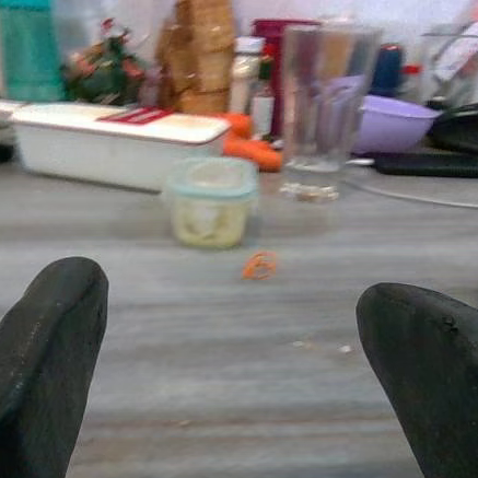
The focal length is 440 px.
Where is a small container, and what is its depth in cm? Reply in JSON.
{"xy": [211, 191], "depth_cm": 29.0}
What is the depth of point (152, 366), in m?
0.200
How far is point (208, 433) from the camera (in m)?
0.168
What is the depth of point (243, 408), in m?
0.180
